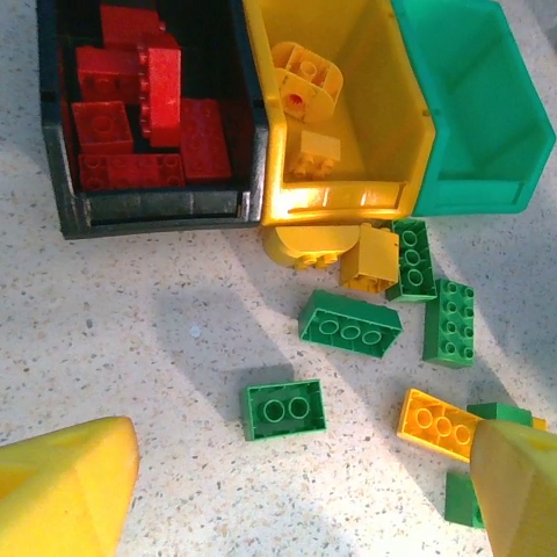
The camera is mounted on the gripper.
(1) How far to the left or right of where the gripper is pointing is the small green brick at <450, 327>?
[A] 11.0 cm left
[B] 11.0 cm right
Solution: B
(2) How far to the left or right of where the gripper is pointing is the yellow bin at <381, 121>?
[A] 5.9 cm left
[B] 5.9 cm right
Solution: B
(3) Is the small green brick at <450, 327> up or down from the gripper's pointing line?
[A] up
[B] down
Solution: B
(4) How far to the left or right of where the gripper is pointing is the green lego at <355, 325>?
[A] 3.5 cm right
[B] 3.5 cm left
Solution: A
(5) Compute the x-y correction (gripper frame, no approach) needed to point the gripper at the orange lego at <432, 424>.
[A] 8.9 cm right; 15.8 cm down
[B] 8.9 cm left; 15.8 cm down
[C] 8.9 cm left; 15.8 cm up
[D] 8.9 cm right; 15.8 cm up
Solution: A
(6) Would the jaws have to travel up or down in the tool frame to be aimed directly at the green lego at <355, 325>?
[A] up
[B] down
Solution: B
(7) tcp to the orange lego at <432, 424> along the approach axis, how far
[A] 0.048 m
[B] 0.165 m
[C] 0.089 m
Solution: B
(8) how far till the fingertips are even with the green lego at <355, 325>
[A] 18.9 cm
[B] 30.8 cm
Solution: A
